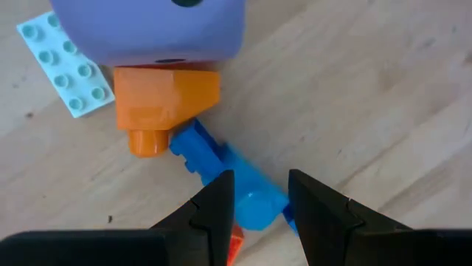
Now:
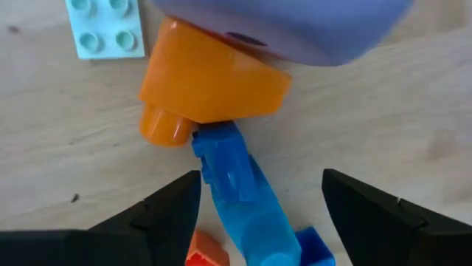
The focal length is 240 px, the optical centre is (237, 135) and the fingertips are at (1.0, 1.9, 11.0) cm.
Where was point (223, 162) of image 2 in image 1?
[194, 152]
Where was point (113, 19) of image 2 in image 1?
[85, 83]
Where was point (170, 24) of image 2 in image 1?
[118, 71]
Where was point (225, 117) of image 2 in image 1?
[183, 119]
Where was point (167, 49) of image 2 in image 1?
[121, 88]
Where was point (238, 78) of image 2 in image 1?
[178, 88]
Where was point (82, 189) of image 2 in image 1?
[111, 211]
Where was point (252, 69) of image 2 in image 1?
[185, 78]
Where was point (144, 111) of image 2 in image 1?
[129, 137]
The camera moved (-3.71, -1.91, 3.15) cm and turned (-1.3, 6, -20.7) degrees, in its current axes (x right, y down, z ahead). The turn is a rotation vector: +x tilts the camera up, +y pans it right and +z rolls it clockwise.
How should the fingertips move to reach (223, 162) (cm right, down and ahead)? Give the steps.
Same point in image 1: (194, 152)
Lens distortion: small
Corrected for the turn = (194, 152) rotated by (1.3, -6, 20.7) degrees = (166, 126)
Parallax in x = 166 − 223 = -57 px
Pixels from centre = 166 − 237 = -71 px
Depth = (focal length × move right − pixels from centre × move ahead) ÷ parallax = (240 × (-3.71) − (-71) × 3.15) ÷ (-57) = (-890.4 − (-223.65)) ÷ (-57) = -666.75 ÷ (-57) = 11.7 cm
Right of the camera = (x − centre x) × depth ÷ focal length = (223 − 237) × 11.7 ÷ 240 = -0.7 cm
Down from the camera = (y − centre y) × depth ÷ focal length = (162 − 135) × 11.7 ÷ 240 = 1.3 cm
Offset = (right, down, depth) − fingertips = (-0.7, 1.3, 11.7) − (1.0, 1.9, 11.0) = (-1.7, -0.6, 0.7) cm
Between the fingers? maybe
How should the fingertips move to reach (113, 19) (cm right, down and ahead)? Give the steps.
Same point in image 1: (85, 83)
Lens distortion: small
Corrected for the turn = (85, 83) rotated by (1.3, -6, 20.7) degrees = (79, 14)
Parallax in x = 79 − 113 = -34 px
Pixels from centre = 79 − 237 = -158 px
Depth = (focal length × move right − pixels from centre × move ahead) ÷ parallax = (240 × (-3.71) − (-158) × 3.15) ÷ (-34) = (-890.4 − (-497.7)) ÷ (-34) = -392.7 ÷ (-34) = 11.5 cm
Right of the camera ≈ -6.1 cm
Down from the camera ≈ -5.6 cm
Offset = (right, down, depth) − fingertips = (-6.1, -5.6, 11.5) − (1.0, 1.9, 11.0) = (-7.1, -7.5, 0.5) cm
Between the fingers? no
